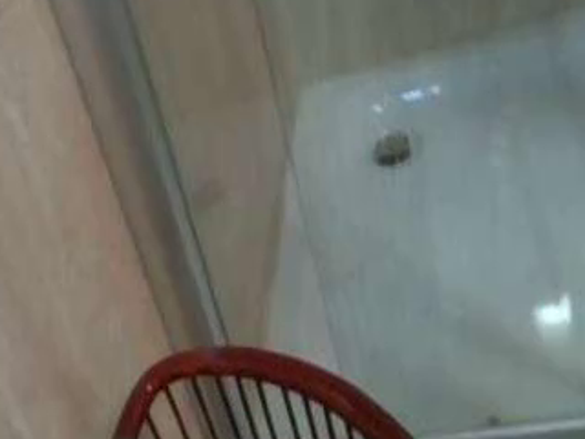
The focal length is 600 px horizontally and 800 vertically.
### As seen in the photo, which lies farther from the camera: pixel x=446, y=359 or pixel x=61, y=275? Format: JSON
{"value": "pixel x=446, y=359"}

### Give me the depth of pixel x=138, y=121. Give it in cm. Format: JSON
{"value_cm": 45}

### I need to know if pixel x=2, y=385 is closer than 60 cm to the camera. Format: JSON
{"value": true}

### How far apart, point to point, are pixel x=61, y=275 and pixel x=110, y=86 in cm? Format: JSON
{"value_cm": 11}

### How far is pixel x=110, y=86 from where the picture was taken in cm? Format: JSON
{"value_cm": 42}

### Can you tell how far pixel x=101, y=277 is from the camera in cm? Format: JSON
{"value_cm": 41}

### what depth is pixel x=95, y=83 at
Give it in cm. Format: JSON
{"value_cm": 41}

